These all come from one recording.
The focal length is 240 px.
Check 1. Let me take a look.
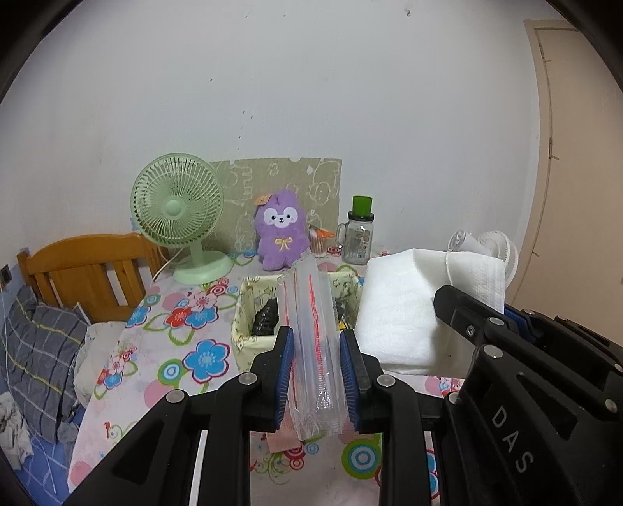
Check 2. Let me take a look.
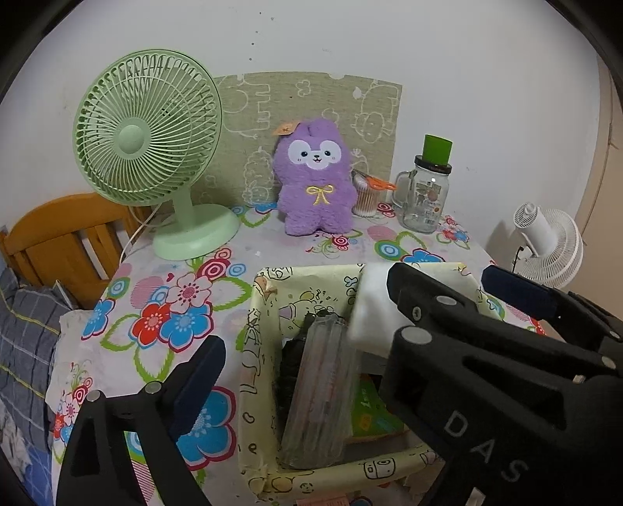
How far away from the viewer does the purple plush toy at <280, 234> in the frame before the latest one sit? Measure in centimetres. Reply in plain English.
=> The distance between the camera and the purple plush toy at <280, 234> in the frame before the latest one comes out to 60.6 cm.
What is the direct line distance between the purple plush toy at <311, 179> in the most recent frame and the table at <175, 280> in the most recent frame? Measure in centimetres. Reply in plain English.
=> The distance from the purple plush toy at <311, 179> in the most recent frame to the table at <175, 280> in the most recent frame is 26.2 cm.
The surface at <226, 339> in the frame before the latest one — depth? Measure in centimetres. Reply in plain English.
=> The distance from the camera to the surface at <226, 339> in the frame before the latest one is 39.8 cm.
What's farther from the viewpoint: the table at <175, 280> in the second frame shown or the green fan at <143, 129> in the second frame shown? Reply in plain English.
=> Between the green fan at <143, 129> in the second frame shown and the table at <175, 280> in the second frame shown, the one that lies farther from the camera is the table.
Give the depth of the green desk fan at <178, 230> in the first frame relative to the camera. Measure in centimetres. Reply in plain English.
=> The green desk fan at <178, 230> in the first frame lies at roughly 44.9 cm from the camera.
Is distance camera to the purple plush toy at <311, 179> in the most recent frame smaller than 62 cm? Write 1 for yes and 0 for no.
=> 1
